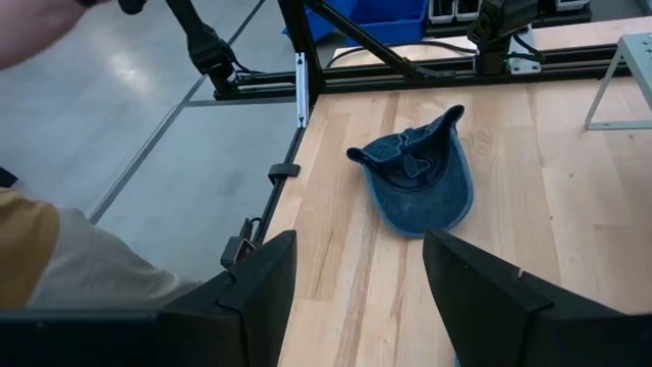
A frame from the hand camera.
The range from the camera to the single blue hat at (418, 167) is 53.4 centimetres.
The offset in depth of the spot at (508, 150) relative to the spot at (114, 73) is -284.1 centimetres.
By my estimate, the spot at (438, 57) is 73.7 centimetres from the camera.
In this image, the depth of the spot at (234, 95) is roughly 83.9 centimetres.
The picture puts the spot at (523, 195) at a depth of 48.5 centimetres.
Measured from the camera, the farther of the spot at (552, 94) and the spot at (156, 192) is the spot at (156, 192).
